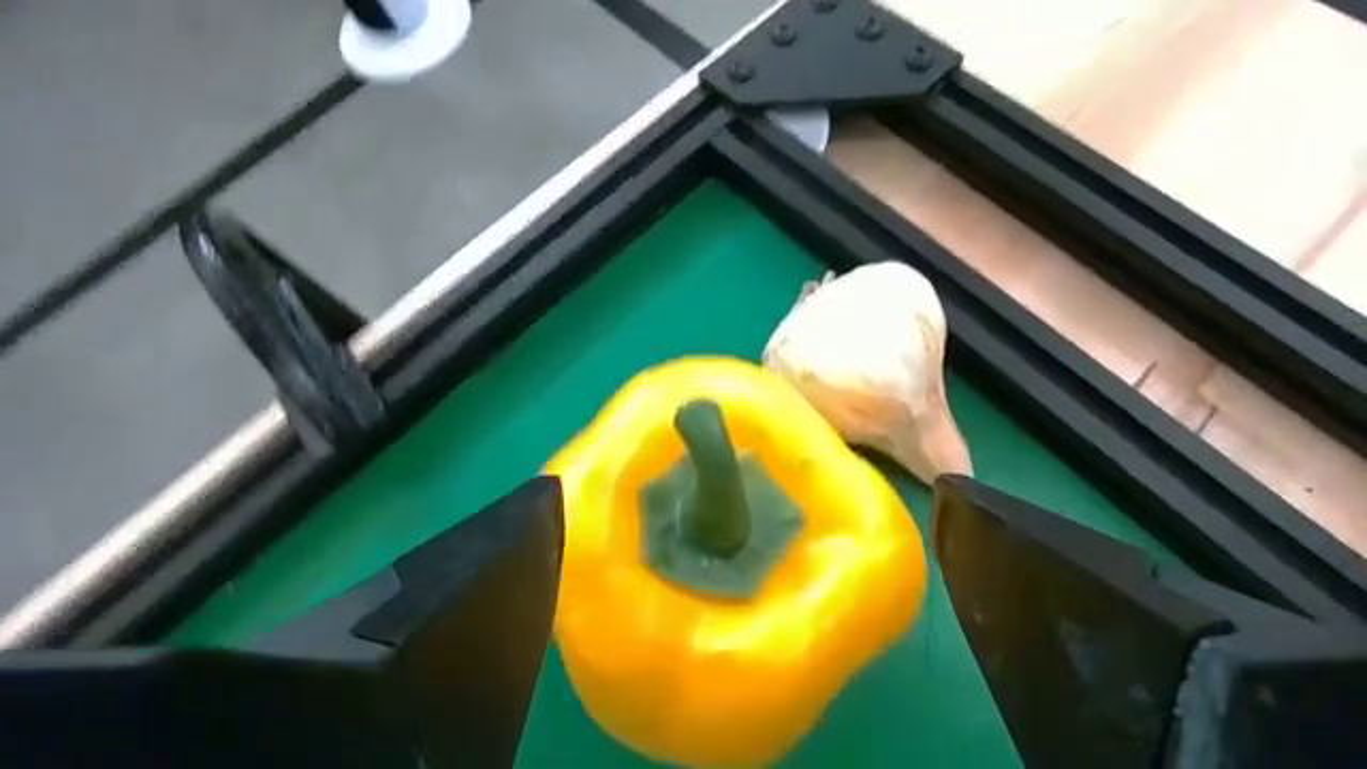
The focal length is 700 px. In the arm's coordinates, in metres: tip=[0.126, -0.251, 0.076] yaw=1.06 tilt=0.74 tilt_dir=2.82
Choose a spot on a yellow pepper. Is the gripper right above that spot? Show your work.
Yellow pepper: at (740, 560)
Spot straight below the gripper: (771, 520)
Offset right in the image ≈ -0.006 m
Offset up in the image ≈ -0.007 m
Image right, in the arm's axes = (cos(yaw), sin(yaw)) = (cos(1.06), sin(1.06)) = (0.489, 0.872)
Image up, in the arm's axes = (-sin(yaw), cos(yaw)) = (-0.872, 0.489)
Move = offset right × image right + offset up × image up = -0.006 × (0.489, 0.872) + (-0.007) × (-0.872, 0.489) = (0.003, -0.009) m
New position = tip + move = (0.126, -0.251) + (0.003, -0.009) = (0.129, -0.260) m
Distance to move = √(0.003² + (-0.009)²) = 0.009 m
Lined up (within 0.02 m)? 0.009 < 0.02, so yes
